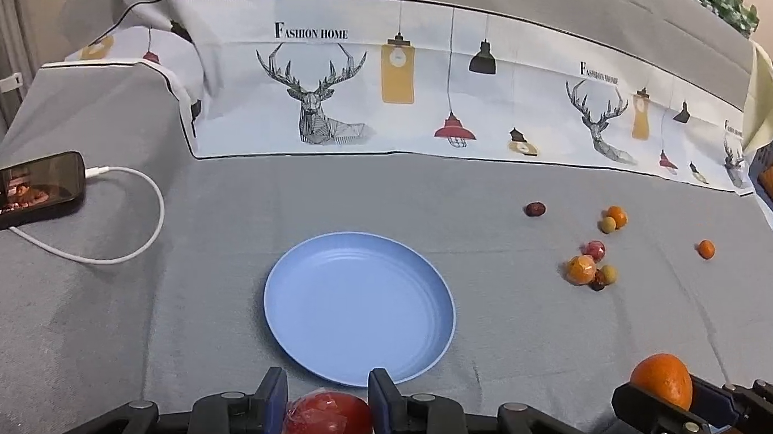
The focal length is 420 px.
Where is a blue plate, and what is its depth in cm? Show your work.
Location: (353, 305)
Opposite edges: (264, 310), (454, 310)
Size in the image = 454 - 264 = 190 px
Actual size: about 20.0 cm
Depth = focal length * actual size / size in the image = 420 * 20.0 / 190 = 44.2 cm
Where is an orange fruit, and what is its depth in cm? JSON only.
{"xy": [661, 374], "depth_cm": 15.0}
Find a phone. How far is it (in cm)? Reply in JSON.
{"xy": [45, 188], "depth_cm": 29.1}
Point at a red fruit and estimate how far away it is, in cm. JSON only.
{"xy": [328, 428], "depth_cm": 12.8}
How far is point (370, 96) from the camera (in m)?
0.693
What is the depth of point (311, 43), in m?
0.646
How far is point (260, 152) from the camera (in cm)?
63.4
